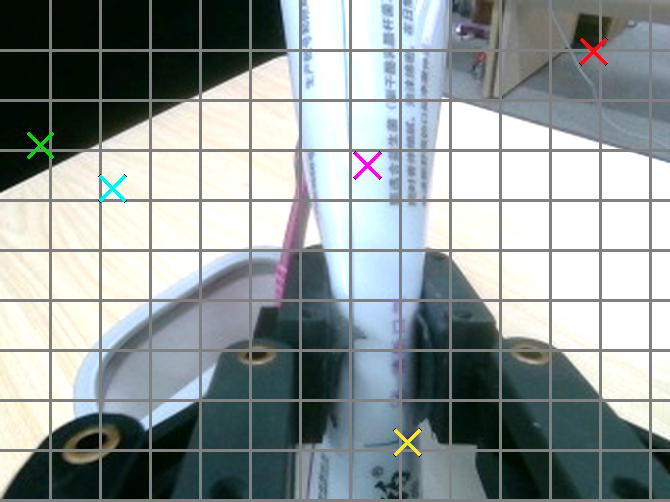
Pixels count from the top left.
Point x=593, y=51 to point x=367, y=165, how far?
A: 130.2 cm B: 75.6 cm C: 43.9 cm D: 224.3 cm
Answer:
D
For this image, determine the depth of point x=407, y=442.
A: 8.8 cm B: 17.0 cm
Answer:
A
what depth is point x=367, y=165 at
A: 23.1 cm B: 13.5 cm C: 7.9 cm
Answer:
C
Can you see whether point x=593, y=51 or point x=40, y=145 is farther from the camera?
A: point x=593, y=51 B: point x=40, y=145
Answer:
A
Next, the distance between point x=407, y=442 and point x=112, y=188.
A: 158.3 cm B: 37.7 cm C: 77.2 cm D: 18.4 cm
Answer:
B
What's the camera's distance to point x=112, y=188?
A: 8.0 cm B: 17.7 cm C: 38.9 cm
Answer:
C
